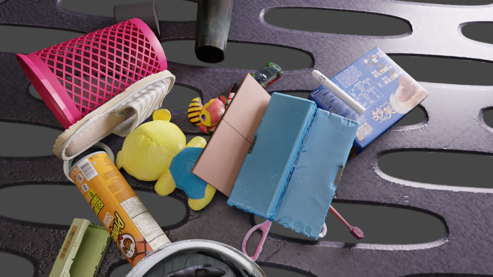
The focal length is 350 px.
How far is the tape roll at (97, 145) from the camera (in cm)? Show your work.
Edge pixels: (64, 173), (111, 150)
Actual span across the line of sight ~ 10.3 cm
Apparent span = sqrt((111 - 64)**2 + (173 - 150)**2) = 52 px
Depth = focal length * actual span / apparent span = 350 * 10.3 / 52 = 69.3 cm
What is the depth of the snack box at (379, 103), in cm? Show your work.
Edge pixels: (349, 156), (429, 92)
Actual span across the line of sight ~ 21.7 cm
Apparent span = sqrt((429 - 349)**2 + (156 - 92)**2) = 102 px
Depth = focal length * actual span / apparent span = 350 * 21.7 / 102 = 74.5 cm
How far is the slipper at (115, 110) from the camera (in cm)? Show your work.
Edge pixels: (56, 156), (175, 76)
Actual span across the line of sight ~ 27.1 cm
Apparent span = sqrt((175 - 56)**2 + (156 - 76)**2) = 143 px
Depth = focal length * actual span / apparent span = 350 * 27.1 / 143 = 66.3 cm
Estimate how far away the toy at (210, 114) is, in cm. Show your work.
Edge pixels: (223, 95), (202, 132)
Actual span across the line of sight ~ 8.6 cm
Apparent span = sqrt((223 - 202)**2 + (132 - 95)**2) = 43 px
Depth = focal length * actual span / apparent span = 350 * 8.6 / 43 = 70.0 cm
